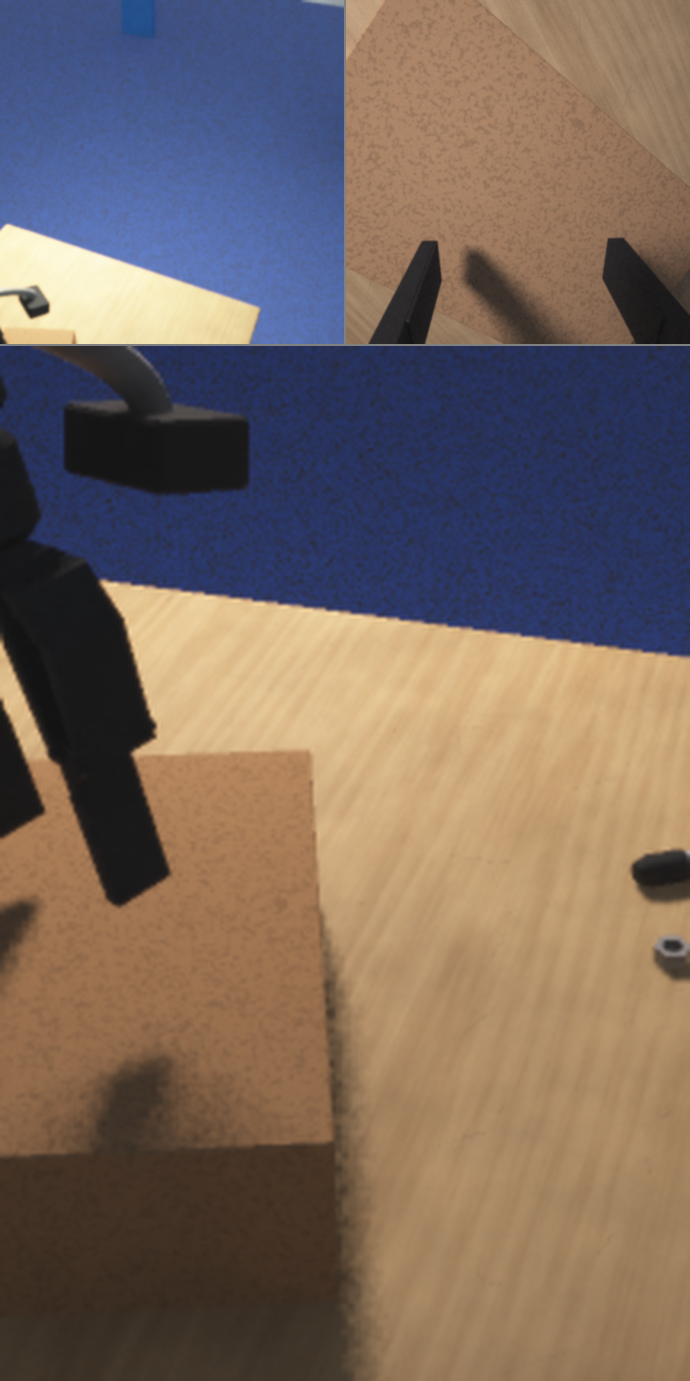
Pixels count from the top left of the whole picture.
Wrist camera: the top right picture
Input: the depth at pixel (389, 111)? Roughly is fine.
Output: 12 cm.
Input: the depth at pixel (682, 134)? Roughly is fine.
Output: 24 cm.
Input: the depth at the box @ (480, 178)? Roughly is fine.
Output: 13 cm.
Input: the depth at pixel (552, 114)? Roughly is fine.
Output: 14 cm.
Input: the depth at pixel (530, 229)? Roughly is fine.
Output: 15 cm.
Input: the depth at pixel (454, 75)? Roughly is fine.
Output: 12 cm.
